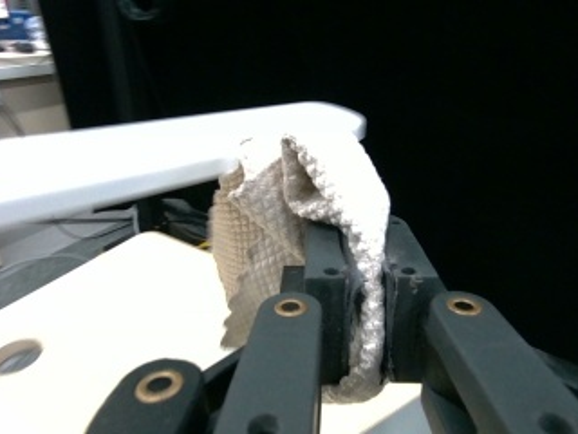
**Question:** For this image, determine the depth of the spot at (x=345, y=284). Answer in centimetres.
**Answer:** approximately 8.0 cm

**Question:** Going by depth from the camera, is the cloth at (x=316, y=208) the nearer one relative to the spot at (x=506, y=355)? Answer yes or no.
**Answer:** no

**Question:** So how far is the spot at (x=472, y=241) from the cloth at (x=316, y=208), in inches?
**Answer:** approximately 42.0 in

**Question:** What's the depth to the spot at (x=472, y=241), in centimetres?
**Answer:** approximately 104.0 cm

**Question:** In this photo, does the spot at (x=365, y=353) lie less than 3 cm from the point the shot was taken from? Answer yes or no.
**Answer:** no

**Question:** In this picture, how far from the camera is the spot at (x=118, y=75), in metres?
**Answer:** approximately 1.354 m

